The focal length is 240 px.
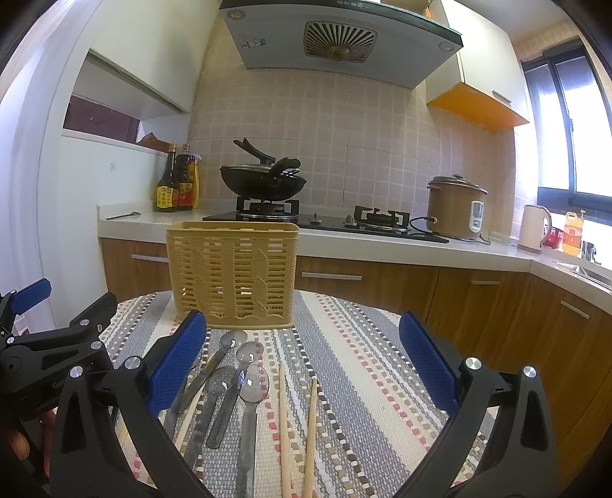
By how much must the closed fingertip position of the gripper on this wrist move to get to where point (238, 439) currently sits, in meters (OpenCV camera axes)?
(-0.059, 0.129, 0.019)

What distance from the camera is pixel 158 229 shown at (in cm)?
51.4

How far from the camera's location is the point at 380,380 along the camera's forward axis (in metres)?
0.234

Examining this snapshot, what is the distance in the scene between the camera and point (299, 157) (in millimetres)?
1057

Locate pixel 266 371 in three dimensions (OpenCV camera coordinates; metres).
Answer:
(-0.044, 0.141, 0.245)

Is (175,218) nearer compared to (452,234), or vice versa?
(175,218)

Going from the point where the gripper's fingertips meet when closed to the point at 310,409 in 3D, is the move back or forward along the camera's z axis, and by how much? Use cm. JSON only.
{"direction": "forward", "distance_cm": 6.4}

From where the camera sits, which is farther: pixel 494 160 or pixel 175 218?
pixel 494 160

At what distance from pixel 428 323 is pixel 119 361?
0.729 meters

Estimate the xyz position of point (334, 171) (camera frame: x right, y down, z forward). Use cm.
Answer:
(14.3, -37.1, 107.3)

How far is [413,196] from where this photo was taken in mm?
1103

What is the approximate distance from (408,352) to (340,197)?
1.054m

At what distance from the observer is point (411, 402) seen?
0.194m

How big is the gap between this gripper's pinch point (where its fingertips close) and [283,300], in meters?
0.205

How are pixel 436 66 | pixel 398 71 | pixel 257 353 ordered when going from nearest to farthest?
pixel 257 353 → pixel 436 66 → pixel 398 71

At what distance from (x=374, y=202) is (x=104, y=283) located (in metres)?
1.180

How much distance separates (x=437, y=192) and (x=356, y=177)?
0.398 meters

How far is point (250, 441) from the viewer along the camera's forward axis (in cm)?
14.8

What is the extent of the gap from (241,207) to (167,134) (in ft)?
2.199

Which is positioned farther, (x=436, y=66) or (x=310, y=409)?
(x=436, y=66)

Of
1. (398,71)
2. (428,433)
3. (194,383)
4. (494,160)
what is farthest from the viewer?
(494,160)

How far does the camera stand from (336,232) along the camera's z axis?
0.592 meters

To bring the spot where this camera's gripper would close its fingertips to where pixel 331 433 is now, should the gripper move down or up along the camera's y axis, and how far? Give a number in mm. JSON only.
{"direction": "down", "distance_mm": 130}

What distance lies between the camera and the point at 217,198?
3.560ft

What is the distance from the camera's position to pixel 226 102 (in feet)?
3.221

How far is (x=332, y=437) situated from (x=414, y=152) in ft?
4.073

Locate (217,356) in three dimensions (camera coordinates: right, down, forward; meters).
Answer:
(-0.108, 0.133, 0.258)
